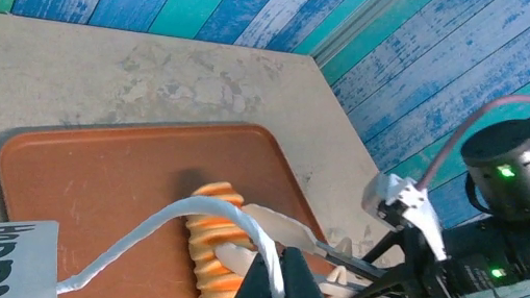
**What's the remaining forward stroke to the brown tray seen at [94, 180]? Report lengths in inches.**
11 inches more.

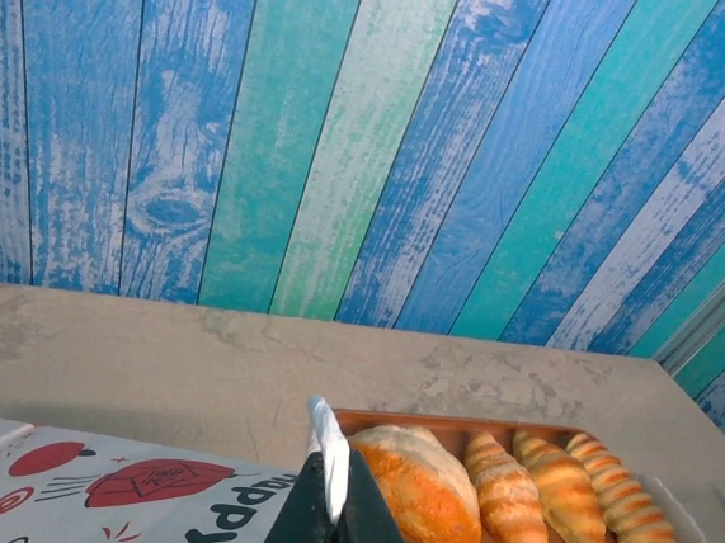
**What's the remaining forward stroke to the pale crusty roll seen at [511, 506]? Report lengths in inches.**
10 inches more.

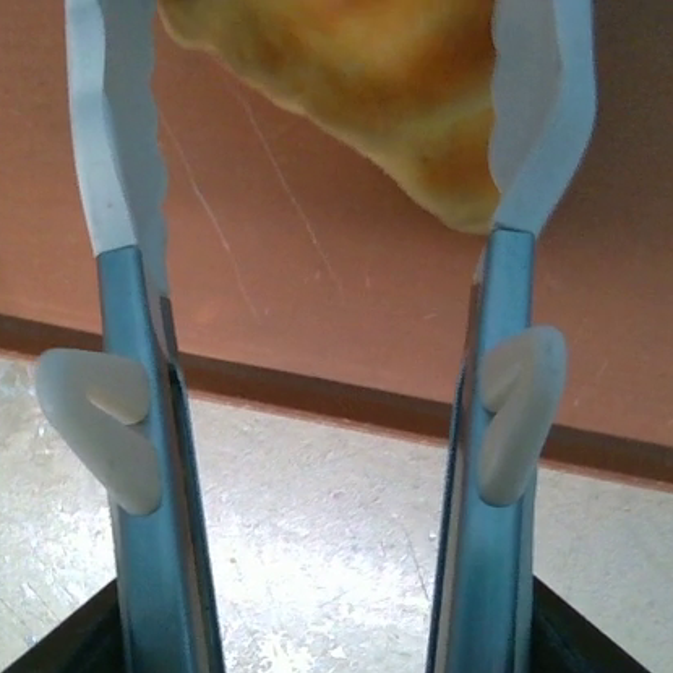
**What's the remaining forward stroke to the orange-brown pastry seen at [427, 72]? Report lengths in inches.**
3 inches more.

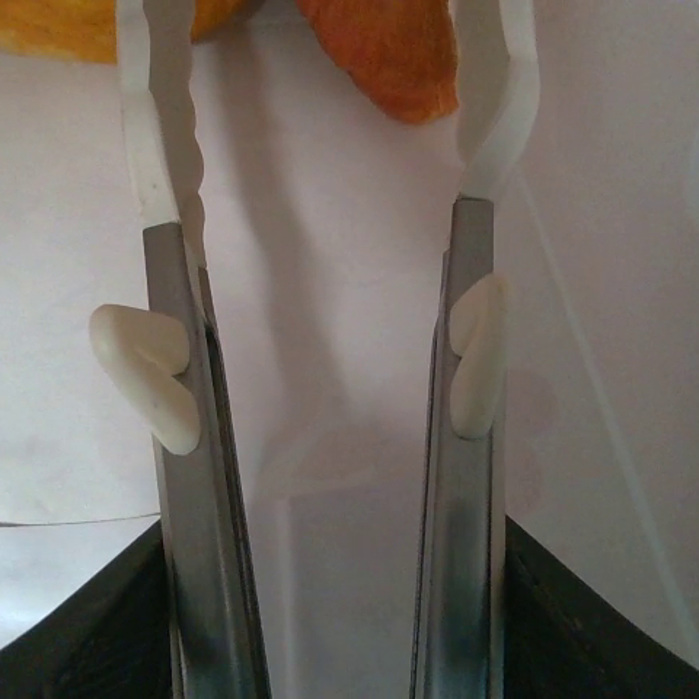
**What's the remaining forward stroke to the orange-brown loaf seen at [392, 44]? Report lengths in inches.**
5 inches more.

